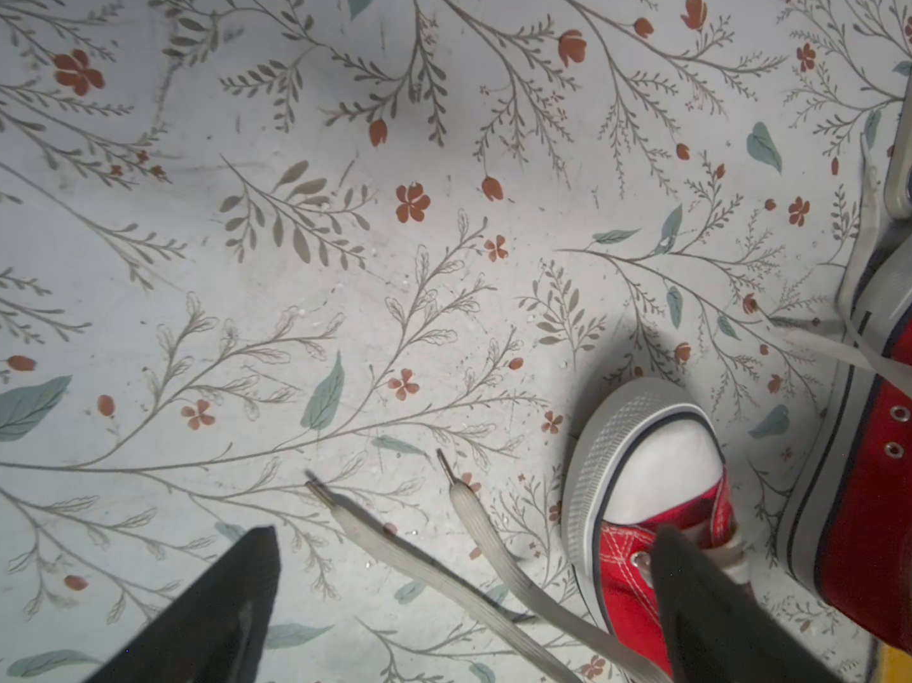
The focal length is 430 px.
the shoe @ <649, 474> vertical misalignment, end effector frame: Down 2.6 inches.
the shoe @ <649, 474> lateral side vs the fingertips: Right.
